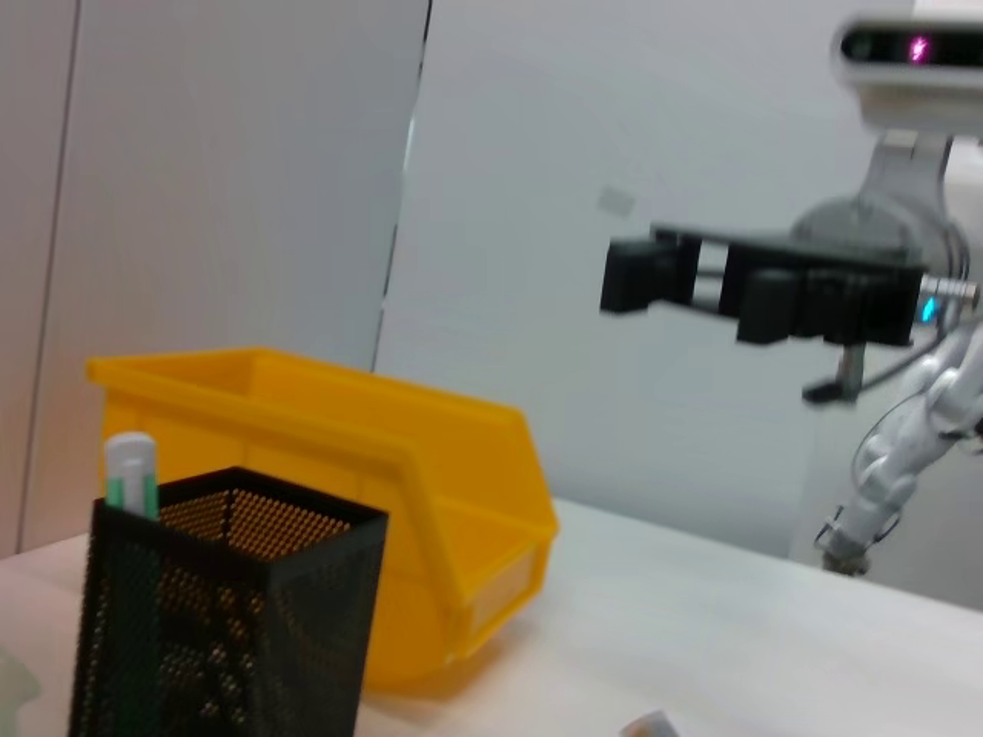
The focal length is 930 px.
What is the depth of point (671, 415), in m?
0.826
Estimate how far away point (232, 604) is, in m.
0.283
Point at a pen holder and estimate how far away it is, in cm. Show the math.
Position in the image: (226, 610)
Opposite edges: (85, 594), (371, 626)
Size in the image = sqrt((371 - 85)^2 + (626 - 594)^2) = 288 px
Real size ≈ 9.6 cm
Depth = focal length * real size / size in the image = 930 * 9.6 / 288 = 31.0 cm
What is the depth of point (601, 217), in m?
0.826
